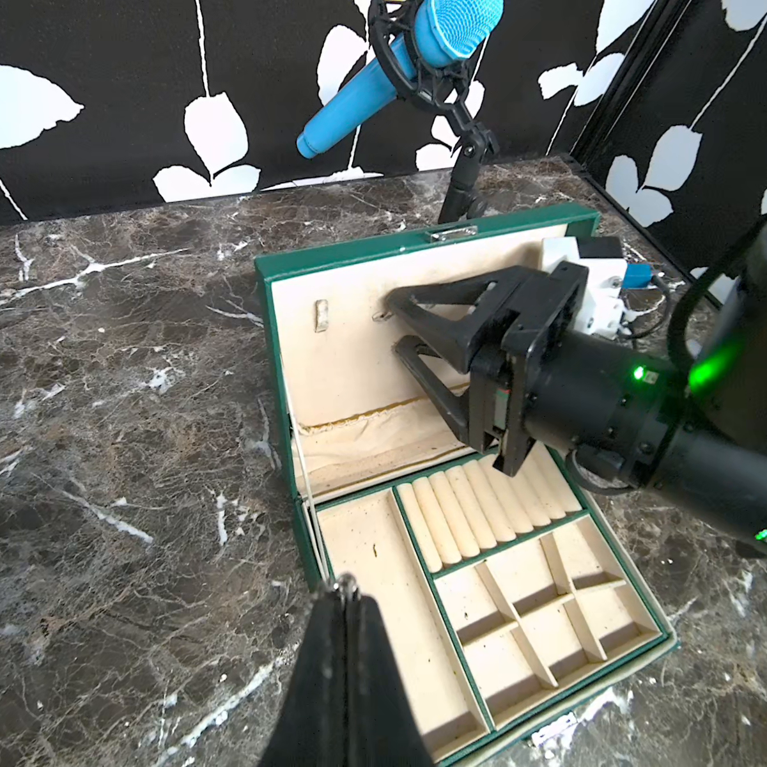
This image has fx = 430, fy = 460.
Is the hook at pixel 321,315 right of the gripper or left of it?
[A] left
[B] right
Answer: A
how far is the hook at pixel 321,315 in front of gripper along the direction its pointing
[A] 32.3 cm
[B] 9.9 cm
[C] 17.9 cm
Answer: C
